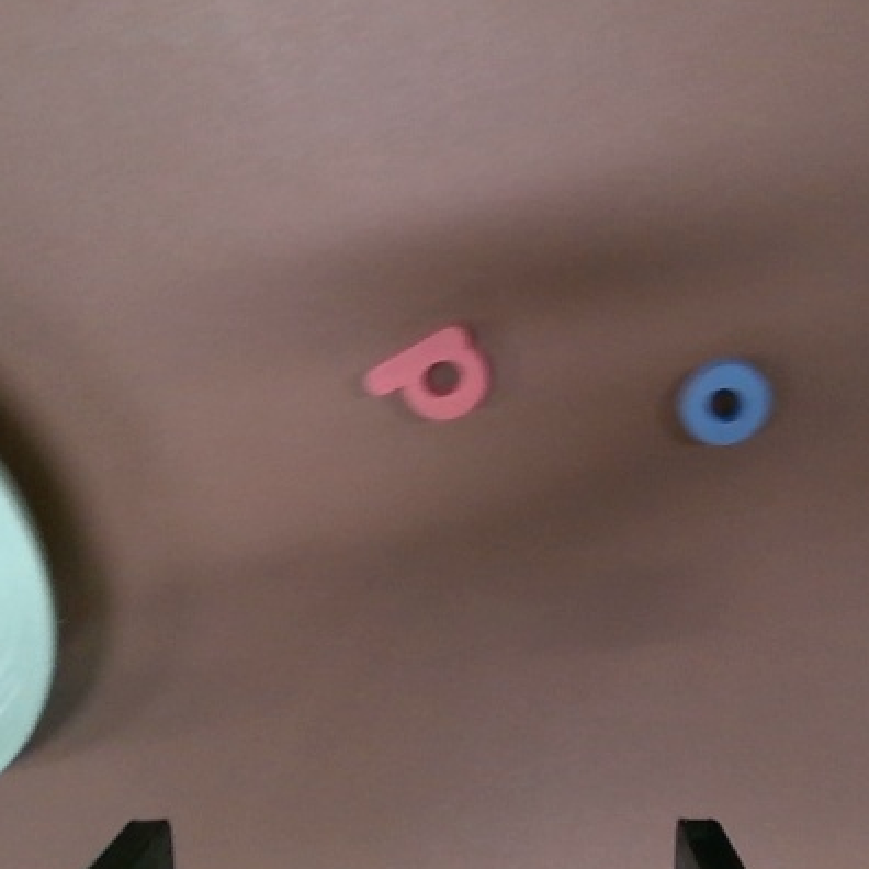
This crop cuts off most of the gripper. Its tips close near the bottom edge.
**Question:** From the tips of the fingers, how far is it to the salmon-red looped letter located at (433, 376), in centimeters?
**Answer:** Distance is 13.7 centimetres.

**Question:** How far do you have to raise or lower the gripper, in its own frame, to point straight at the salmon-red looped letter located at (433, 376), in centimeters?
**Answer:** Go 9.6 centimetres up.

